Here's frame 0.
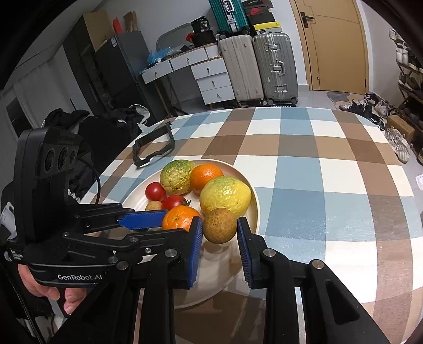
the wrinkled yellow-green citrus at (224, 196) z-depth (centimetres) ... 15.8
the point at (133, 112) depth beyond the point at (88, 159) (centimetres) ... 37.0
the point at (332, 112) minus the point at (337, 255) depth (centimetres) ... 17.6
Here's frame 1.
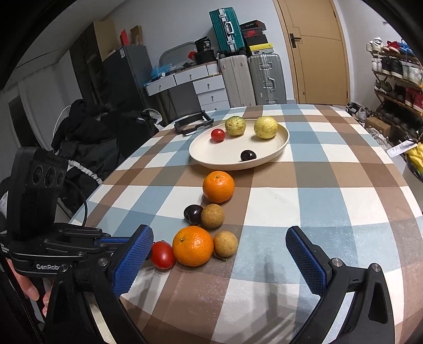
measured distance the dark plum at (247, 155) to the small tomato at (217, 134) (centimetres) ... 12.9
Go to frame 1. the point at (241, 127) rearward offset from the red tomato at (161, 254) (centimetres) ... 20.5
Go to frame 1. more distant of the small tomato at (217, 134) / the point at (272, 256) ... small tomato at (217, 134)
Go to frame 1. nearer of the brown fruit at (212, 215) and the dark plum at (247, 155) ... brown fruit
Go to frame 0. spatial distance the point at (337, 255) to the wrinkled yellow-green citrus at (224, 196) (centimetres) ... 13.4
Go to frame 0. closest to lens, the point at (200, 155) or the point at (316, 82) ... point at (200, 155)
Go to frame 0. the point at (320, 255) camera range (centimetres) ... 12.6
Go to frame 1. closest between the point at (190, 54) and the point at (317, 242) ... point at (317, 242)
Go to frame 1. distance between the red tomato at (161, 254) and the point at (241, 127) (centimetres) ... 30.9
